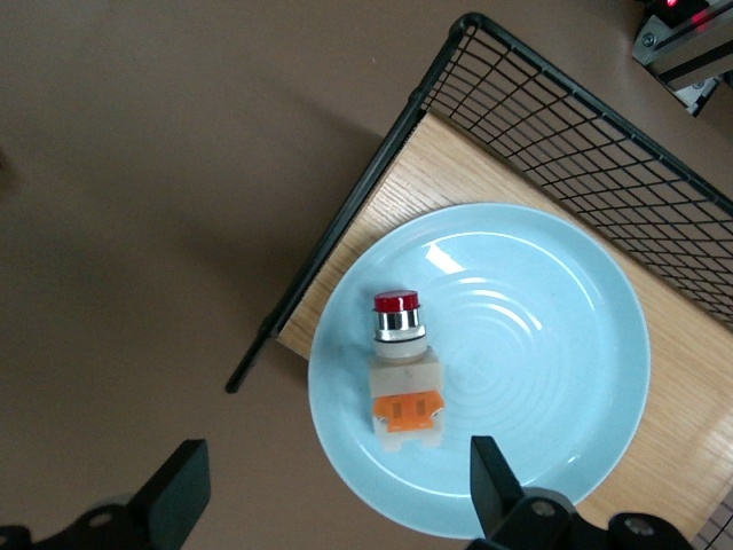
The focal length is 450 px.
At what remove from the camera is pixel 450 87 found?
389 millimetres

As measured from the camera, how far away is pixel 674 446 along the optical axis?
0.272m

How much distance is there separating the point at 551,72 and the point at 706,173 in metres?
0.368

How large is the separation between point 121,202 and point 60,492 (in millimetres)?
283

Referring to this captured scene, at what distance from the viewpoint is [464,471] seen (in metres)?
0.258

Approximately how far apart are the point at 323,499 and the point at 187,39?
43.9cm

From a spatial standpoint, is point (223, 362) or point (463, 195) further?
point (223, 362)

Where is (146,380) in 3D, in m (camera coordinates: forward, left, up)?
(0.410, 0.208, -0.094)

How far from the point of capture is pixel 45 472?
41.6cm

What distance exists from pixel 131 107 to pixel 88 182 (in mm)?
75

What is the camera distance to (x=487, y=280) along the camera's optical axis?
24.4cm

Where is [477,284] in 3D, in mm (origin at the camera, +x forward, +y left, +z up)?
(244, -59, -3)

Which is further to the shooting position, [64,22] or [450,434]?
[64,22]

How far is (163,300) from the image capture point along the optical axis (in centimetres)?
40.1

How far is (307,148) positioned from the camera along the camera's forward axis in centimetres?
39.0

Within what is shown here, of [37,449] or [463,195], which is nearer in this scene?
[463,195]

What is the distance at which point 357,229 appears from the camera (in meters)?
0.244

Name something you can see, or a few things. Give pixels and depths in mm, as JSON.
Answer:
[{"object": "plate", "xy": [550, 345], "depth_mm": 252}, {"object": "red button", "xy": [401, 374], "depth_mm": 219}]
